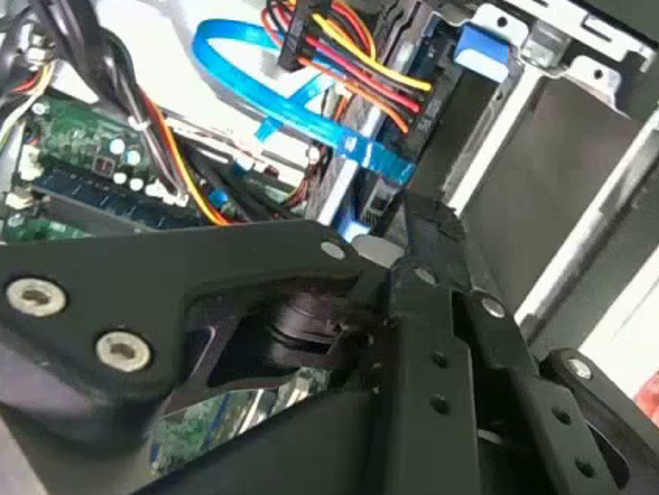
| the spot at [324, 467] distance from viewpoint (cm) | 7.2 |
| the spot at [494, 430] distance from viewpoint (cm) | 9.8 |
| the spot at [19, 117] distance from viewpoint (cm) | 32.0 |
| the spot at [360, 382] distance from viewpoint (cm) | 9.3 |
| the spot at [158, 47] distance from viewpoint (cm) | 31.9 |
